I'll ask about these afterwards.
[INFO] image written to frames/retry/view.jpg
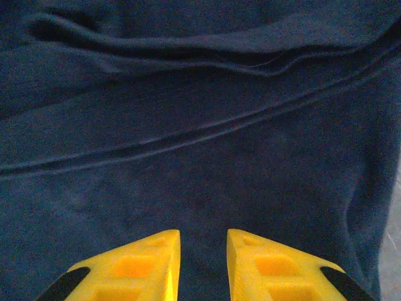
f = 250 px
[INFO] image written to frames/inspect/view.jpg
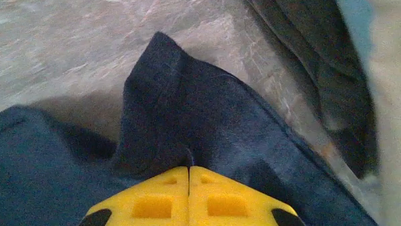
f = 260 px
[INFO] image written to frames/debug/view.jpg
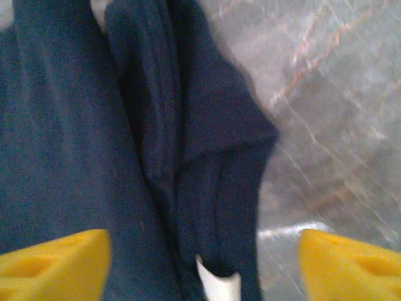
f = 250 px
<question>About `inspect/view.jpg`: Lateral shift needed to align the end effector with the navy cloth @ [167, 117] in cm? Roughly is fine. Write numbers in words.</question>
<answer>left: one centimetre</answer>
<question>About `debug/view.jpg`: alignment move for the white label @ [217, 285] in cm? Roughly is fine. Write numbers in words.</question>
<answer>right: one centimetre / down: four centimetres</answer>
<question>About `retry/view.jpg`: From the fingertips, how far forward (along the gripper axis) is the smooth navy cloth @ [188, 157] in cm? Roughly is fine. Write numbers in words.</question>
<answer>four centimetres</answer>
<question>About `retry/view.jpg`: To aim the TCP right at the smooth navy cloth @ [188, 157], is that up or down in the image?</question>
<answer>up</answer>
